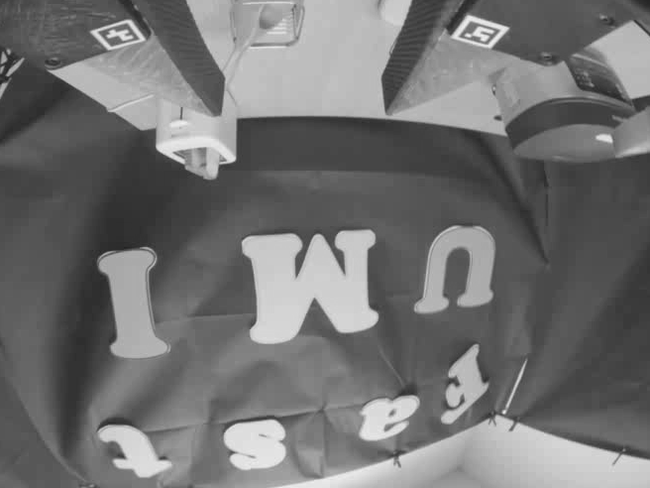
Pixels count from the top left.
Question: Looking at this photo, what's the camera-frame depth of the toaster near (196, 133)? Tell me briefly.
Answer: Somewhere near 48.5 cm.

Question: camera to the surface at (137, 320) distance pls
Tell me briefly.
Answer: Maybe 65.6 cm.

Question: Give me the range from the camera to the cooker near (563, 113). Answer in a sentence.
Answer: It's 30.9 cm away.

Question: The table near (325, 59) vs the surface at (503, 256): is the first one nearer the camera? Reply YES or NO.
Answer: YES

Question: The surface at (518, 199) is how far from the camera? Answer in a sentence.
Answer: Its depth is about 105.3 cm.

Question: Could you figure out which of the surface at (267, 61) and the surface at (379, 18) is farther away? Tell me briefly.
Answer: The surface at (267, 61).

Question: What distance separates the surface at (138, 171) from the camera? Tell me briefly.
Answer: Close to 67.7 cm.

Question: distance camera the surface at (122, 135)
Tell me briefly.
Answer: Somewhere near 65.9 cm.

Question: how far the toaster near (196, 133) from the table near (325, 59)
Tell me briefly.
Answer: Close to 26.8 cm.

